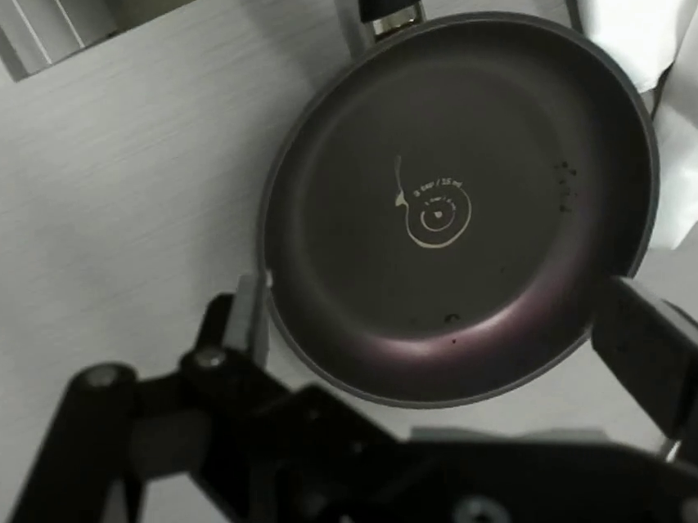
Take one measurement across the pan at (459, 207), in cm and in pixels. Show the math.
Real size ~ 30.9 cm
Opposite edges: (386, 404), (530, 16)
Size in pixels = sqrt((530 - 386)**2 + (404 - 16)**2) = 414 px
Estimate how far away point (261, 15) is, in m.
0.44
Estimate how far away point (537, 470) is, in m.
0.09
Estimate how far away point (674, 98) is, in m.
0.49
